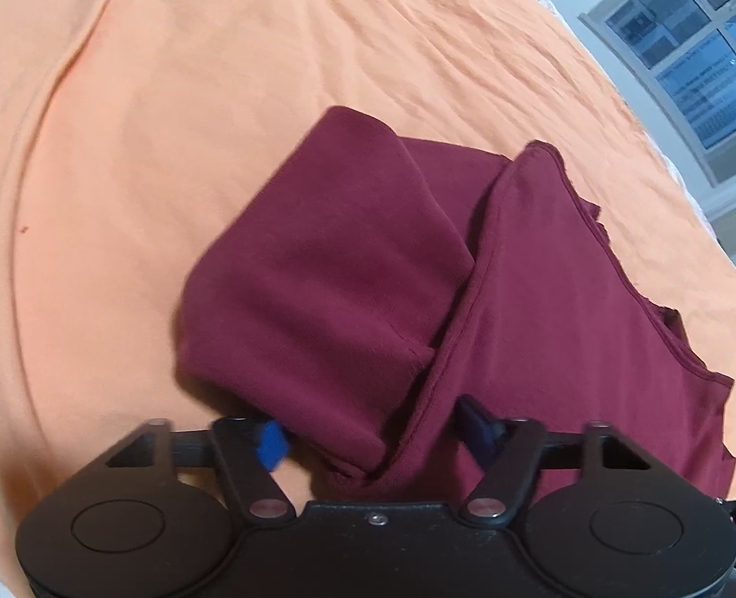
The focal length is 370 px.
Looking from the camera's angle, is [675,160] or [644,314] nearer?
[644,314]

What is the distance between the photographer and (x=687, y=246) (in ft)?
1.418

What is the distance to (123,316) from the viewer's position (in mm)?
119

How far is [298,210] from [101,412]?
0.105 metres

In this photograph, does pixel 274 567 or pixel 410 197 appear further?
pixel 410 197

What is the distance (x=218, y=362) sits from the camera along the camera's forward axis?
105 mm

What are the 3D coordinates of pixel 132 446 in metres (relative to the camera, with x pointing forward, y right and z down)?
(0.079, -0.064, 0.039)

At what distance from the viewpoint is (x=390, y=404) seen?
0.416 feet

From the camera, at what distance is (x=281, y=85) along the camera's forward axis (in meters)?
0.198

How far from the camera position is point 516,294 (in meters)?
0.188

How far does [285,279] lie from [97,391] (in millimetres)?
82

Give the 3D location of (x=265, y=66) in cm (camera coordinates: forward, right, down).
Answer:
(19.9, -6.7, -15.1)

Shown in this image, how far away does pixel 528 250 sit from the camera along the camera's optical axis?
0.205 meters

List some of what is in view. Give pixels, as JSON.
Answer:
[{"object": "window", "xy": [696, 61]}]

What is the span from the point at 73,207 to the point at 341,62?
20.9 cm

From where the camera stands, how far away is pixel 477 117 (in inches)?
10.90

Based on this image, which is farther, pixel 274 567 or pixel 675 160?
pixel 675 160

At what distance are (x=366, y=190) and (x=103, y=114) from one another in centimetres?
15.2
